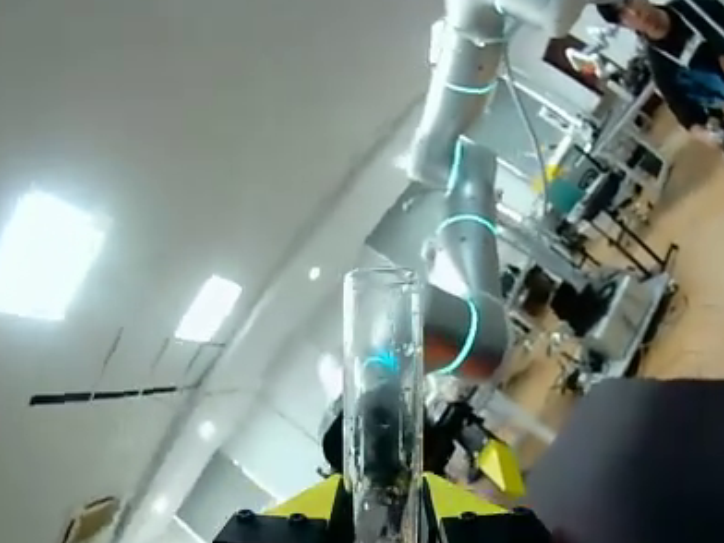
Ranking the spot at pixel x=588, y=144 and the spot at pixel x=224, y=17 by depth, the farther comes out as the spot at pixel x=588, y=144.
Ranking the spot at pixel x=146, y=60 and the spot at pixel x=143, y=438 by depth, the farther comes out as the spot at pixel x=143, y=438.
Ranking the spot at pixel x=320, y=224 and the spot at pixel x=215, y=231 by depth, the farther comes out as the spot at pixel x=320, y=224.
